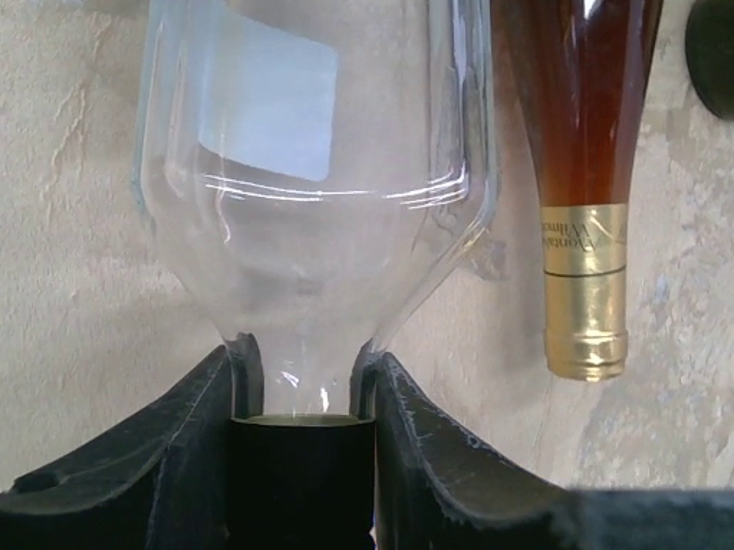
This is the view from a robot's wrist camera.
How long is it, the gold foil cap? Say it as you would aloud.
Six centimetres.
how wide would u say the gold foil cap is
Say it as you would aloud.
Three centimetres.
What's the distance to the gold foil cap from the camera position? Say it as you would aloud.
Twenty-two centimetres.
